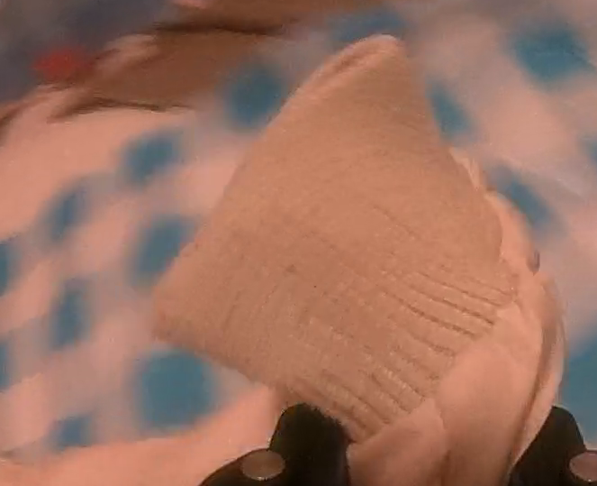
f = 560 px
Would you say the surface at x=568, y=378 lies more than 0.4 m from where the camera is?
no
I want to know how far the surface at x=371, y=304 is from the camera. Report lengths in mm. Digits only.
92
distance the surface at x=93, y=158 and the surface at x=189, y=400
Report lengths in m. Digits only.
0.297
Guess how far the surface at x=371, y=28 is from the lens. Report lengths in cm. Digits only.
41.4
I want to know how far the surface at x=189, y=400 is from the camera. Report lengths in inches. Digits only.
12.6
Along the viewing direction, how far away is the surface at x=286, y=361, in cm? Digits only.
9.6
